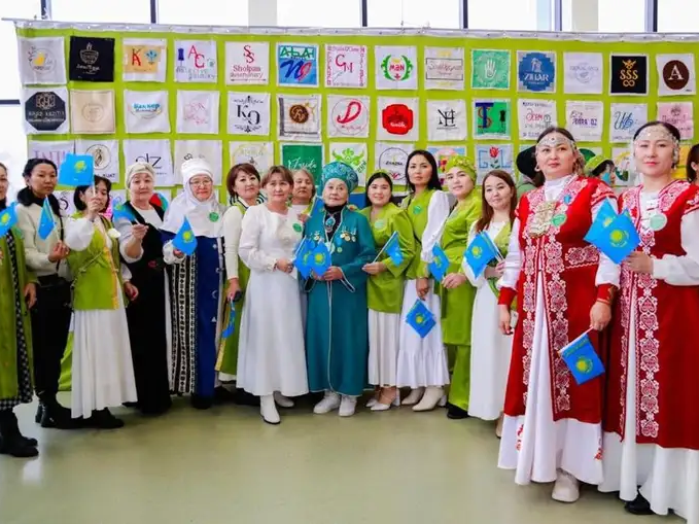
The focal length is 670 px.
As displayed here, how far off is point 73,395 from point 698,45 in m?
5.22

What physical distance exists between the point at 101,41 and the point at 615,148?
158 inches

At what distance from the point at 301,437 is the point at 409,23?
12.6ft

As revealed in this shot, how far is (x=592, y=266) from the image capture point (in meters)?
2.67

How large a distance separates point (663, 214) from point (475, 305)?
1.34 metres

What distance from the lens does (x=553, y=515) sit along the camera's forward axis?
2670 millimetres

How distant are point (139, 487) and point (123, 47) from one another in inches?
128

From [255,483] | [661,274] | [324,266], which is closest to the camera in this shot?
[661,274]

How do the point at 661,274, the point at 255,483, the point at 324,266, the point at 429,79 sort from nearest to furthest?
the point at 661,274 < the point at 255,483 < the point at 324,266 < the point at 429,79

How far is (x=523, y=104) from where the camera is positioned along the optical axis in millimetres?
5223

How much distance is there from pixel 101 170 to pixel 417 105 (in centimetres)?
241

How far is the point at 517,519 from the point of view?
2.64 meters

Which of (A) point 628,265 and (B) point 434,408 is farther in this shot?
(B) point 434,408

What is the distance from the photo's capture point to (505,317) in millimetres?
2954

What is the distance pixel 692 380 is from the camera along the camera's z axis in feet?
8.17

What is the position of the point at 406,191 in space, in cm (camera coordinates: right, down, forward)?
(44, -54, 515)

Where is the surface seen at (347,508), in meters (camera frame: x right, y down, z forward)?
(-0.01, 1.01, 2.75)

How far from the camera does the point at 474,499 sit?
2836 millimetres

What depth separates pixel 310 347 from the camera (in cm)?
401

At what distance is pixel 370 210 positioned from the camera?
167 inches

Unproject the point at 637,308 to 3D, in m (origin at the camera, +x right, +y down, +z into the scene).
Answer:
(1.10, 0.18, 2.55)

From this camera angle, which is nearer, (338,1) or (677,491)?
(677,491)

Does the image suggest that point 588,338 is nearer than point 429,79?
Yes
